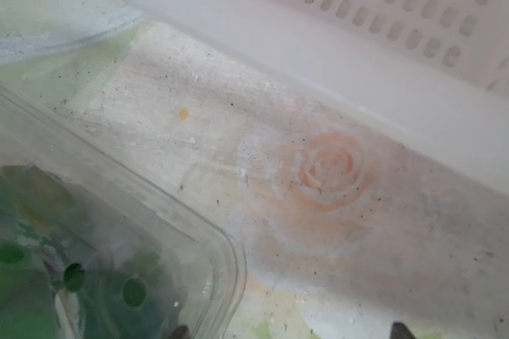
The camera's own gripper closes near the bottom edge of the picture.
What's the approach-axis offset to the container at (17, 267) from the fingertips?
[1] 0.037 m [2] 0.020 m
1
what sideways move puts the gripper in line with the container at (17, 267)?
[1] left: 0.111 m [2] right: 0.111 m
1
